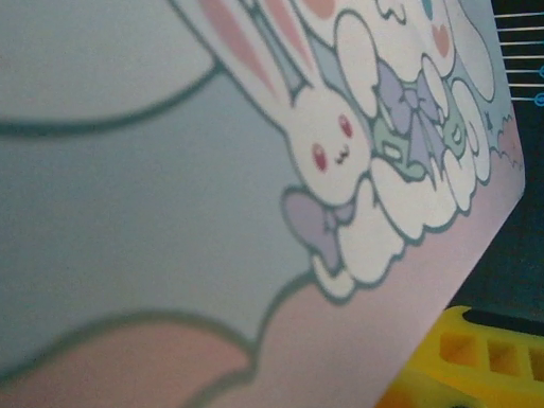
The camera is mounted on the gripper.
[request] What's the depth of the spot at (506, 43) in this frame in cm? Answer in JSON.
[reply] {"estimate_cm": 55.6}
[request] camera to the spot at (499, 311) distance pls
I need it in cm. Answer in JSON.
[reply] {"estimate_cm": 59.5}
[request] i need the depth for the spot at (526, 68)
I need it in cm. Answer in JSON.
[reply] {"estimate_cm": 54.5}
